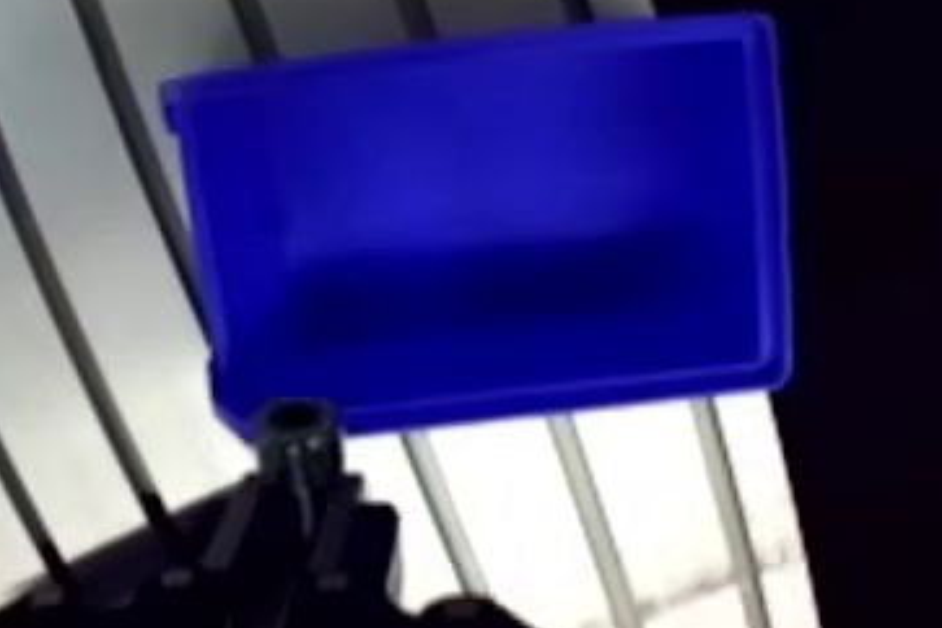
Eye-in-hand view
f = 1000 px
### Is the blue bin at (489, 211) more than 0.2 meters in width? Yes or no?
No

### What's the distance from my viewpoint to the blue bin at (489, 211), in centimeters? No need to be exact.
32 centimeters

